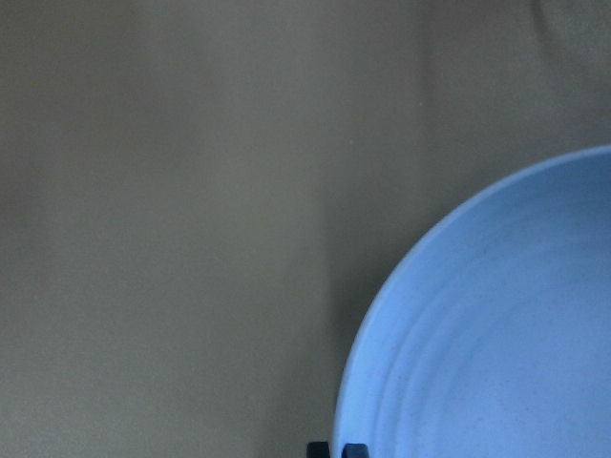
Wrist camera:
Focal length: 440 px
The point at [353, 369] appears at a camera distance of 17.3 cm.
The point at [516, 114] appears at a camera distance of 20.2 cm.
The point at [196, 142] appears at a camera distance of 18.5 cm.
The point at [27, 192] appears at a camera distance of 17.7 cm.
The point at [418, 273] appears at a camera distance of 17.5 cm.
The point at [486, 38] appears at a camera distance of 20.1 cm.
